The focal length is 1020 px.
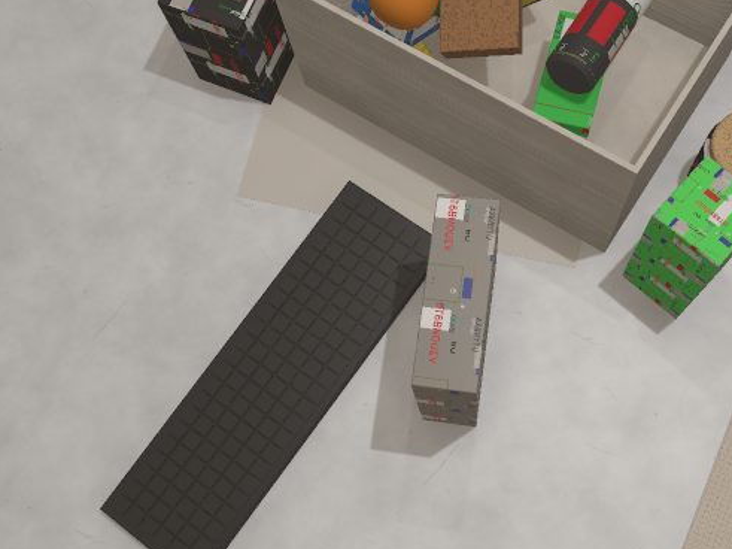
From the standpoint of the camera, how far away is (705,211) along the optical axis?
2.883 feet

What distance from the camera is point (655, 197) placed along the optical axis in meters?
1.082

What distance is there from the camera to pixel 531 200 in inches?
41.74

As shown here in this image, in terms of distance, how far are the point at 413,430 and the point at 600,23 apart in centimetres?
43.7

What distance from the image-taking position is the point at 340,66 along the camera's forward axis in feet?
3.418

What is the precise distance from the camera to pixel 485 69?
3.735 feet

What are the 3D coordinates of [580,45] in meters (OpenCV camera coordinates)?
(0.203, -0.217, 0.985)

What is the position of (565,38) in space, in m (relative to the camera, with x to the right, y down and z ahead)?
(0.192, -0.227, 1.000)

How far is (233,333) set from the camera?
107.3 centimetres

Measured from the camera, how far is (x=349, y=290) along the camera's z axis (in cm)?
106.9

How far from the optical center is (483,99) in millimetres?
908

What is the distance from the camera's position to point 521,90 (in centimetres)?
112.7

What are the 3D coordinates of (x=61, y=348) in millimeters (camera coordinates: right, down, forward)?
(-332, 80, 1102)
